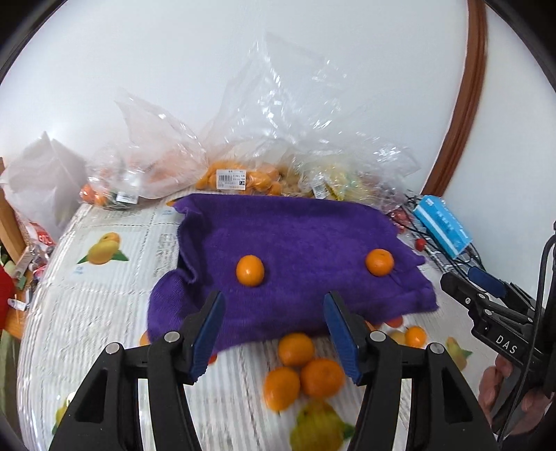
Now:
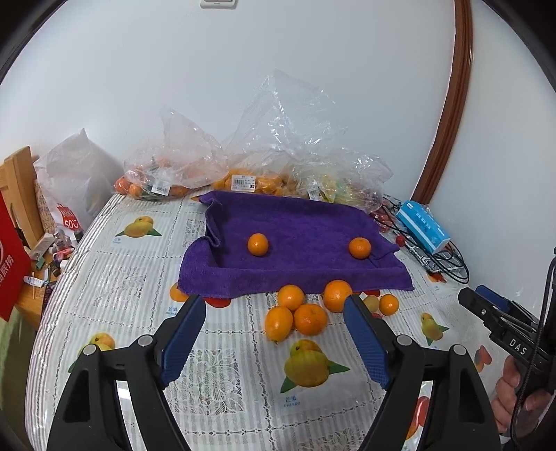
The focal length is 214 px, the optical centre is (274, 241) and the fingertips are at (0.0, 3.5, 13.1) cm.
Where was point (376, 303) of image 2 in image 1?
[402, 338]
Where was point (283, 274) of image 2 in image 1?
[285, 310]
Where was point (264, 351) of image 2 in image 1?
[264, 421]
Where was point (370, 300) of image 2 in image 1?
[395, 335]
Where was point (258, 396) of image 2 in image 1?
out of view
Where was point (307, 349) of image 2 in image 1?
[317, 412]
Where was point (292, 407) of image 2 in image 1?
out of view
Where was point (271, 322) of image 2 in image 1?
[271, 387]
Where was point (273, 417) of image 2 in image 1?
out of view
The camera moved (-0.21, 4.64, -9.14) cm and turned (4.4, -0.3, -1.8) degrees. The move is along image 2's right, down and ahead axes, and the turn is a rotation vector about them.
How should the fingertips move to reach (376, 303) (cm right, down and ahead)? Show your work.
Same point in image 1: (402, 338)
Lens distortion: too large to triangulate
Depth by eye: about 27.9 cm
Right of the camera: about 14.9 cm
Down from the camera: about 9.2 cm
From the fingertips = (right, down, depth) - fingertips = (14.9, 9.2, 27.9) - (0.0, 3.5, 13.1) = (14.9, 5.7, 14.8) cm
Is that point where the fingertips would close? no
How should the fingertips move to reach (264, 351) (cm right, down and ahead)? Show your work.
Same point in image 1: (264, 421)
Lens distortion: too large to triangulate
Depth by eye: about 21.8 cm
Right of the camera: about -1.1 cm
Down from the camera: about 12.4 cm
From the fingertips = (right, down, depth) - fingertips = (-1.1, 12.4, 21.8) - (0.0, 3.5, 13.1) = (-1.1, 8.9, 8.7) cm
Is that point where the fingertips would close? no
